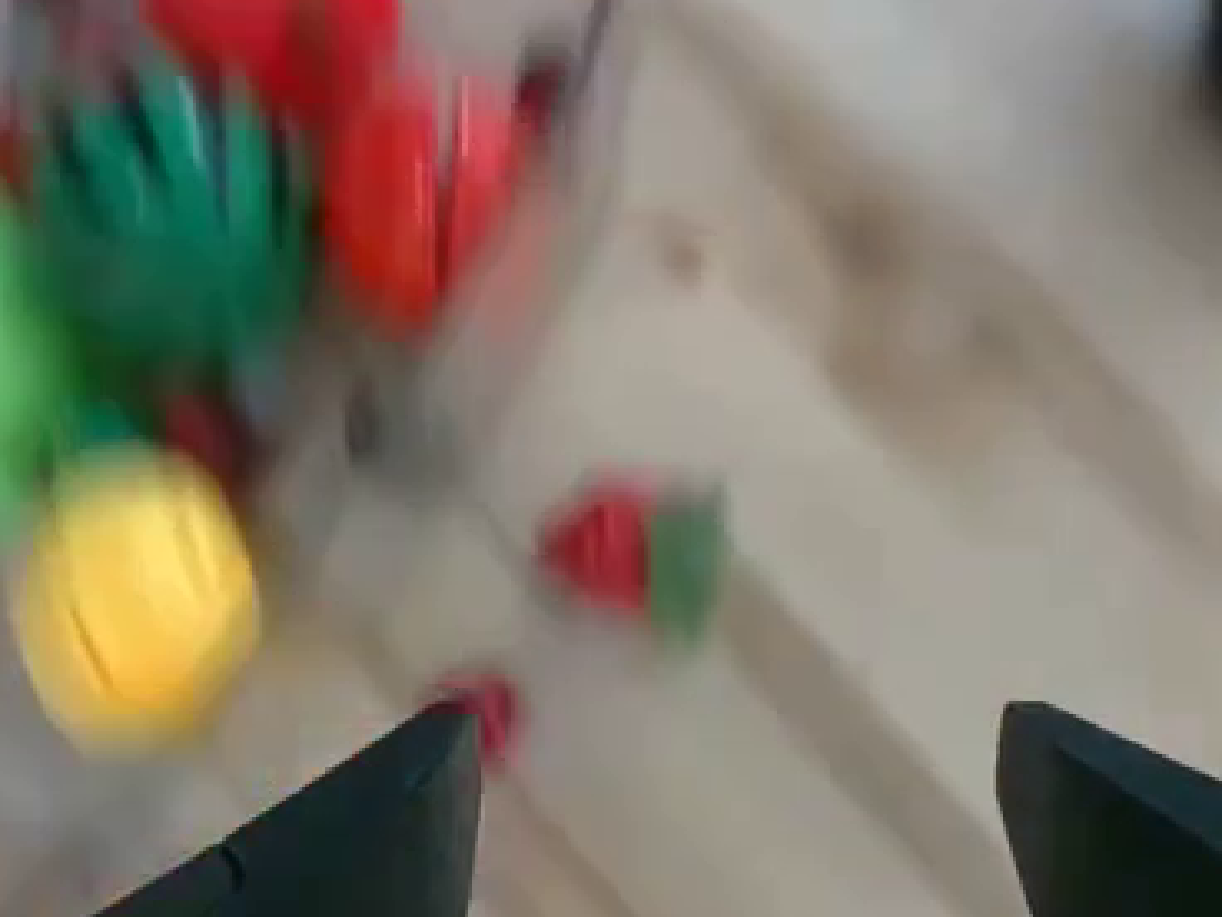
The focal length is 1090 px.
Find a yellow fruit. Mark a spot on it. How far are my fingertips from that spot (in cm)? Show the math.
Where the fingertips would meet: at (771, 751), depth ~ 10.9 cm
Yellow fruit: at (134, 603), depth ~ 21.6 cm
Ahead = object depth - fingertip depth = 21.6 - 10.9 = 10.7 cm
Right of the fingertips ~ -11.7 cm
Down from the fingertips ~ -1.1 cm
Total distance = sqrt(ahead**2 + right**2 + down**2) = sqrt(10.7**2 + (-11.7)**2 + (-1.1)**2) = 15.9 cm
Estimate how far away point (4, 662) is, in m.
0.260
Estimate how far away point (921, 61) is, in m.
0.284
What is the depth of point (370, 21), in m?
0.249
